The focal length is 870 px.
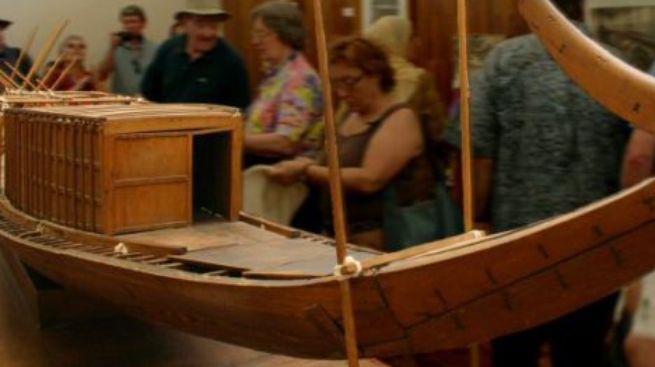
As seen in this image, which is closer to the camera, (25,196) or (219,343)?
(219,343)

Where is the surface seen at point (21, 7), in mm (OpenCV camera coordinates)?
(-2815, -1620, 8132)

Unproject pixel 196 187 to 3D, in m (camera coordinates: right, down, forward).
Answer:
(-0.36, 0.01, 2.41)

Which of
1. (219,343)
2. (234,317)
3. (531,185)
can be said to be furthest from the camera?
(531,185)

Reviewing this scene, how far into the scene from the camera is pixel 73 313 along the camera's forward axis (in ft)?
7.29

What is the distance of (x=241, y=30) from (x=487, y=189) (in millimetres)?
6046

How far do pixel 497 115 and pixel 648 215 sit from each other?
57.9 inches

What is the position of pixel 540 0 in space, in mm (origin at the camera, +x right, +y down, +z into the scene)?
(378, -324, 1518)

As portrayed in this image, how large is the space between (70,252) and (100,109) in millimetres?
423

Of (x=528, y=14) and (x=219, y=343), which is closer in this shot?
(x=528, y=14)

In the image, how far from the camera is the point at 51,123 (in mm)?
2203

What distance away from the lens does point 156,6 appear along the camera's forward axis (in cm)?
863

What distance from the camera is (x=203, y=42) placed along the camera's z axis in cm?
382

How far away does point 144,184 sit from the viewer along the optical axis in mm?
2049

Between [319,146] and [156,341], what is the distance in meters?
1.29

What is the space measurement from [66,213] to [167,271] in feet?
1.99

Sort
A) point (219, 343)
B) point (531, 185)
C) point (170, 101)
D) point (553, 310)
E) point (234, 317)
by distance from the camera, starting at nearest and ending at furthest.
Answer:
1. point (553, 310)
2. point (234, 317)
3. point (219, 343)
4. point (531, 185)
5. point (170, 101)

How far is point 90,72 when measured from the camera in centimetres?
731

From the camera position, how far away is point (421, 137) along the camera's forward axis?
9.14 feet

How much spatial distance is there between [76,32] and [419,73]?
579 cm

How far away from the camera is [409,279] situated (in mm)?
1259

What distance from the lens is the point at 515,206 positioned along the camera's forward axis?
247 centimetres

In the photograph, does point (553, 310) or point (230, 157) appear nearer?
point (553, 310)
